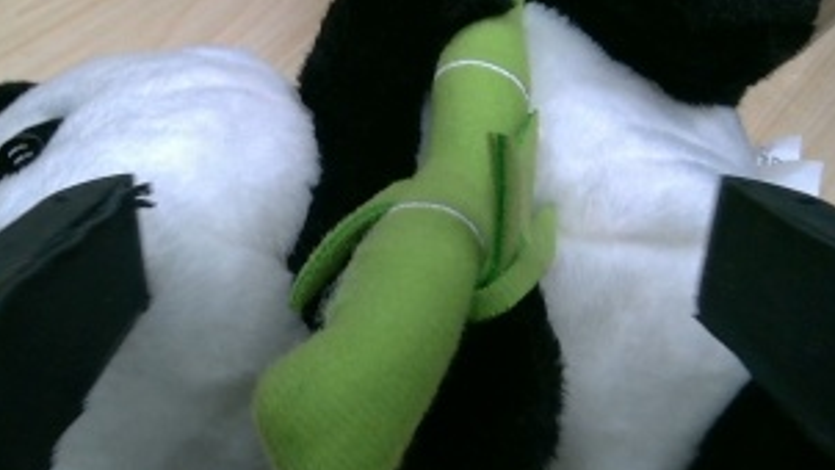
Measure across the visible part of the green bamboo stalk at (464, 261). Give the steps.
Real span: about 2.7 cm
Opposite edges: (366, 202), (520, 295)
Span in pixels = sqrt((520 - 366)^2 + (295 - 202)^2) = 180 px
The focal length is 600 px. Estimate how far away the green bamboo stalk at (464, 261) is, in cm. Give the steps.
Distance = focal length * real span / span in pixels = 600 * 2.7 / 180 = 9.0 cm
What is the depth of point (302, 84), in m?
0.138
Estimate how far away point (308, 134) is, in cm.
12.9
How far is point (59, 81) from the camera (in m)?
0.140
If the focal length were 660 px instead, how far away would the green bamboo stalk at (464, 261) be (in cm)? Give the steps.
Distance = focal length * real span / span in pixels = 660 * 2.7 / 180 = 9.9 cm
